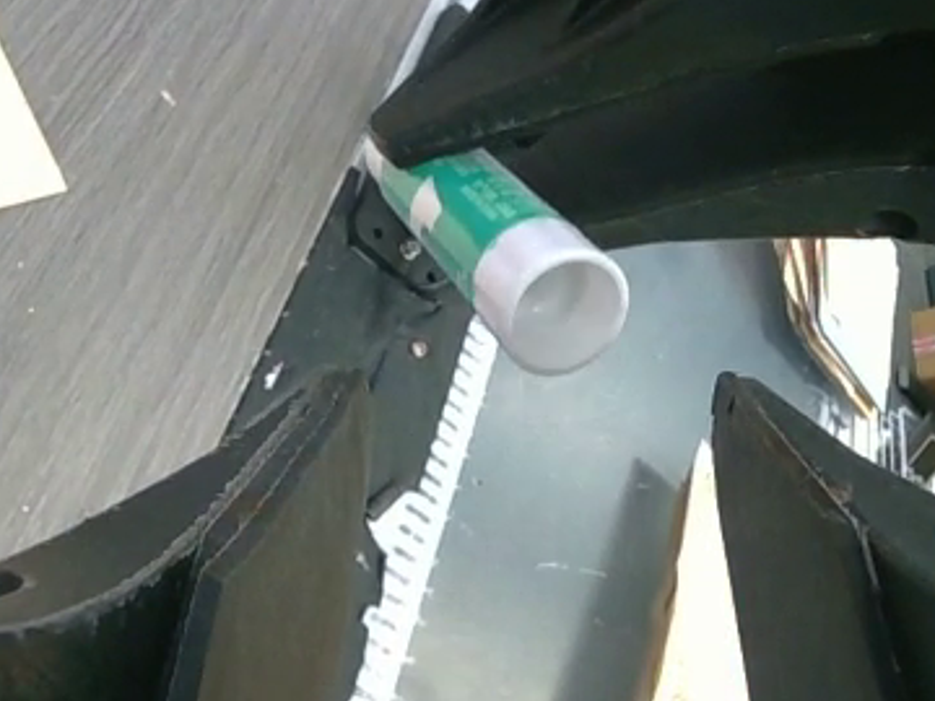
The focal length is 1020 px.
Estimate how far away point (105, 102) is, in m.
0.442
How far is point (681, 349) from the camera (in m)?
0.738
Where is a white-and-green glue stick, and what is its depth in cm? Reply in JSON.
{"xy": [538, 281], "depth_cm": 14.1}
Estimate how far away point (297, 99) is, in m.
0.529
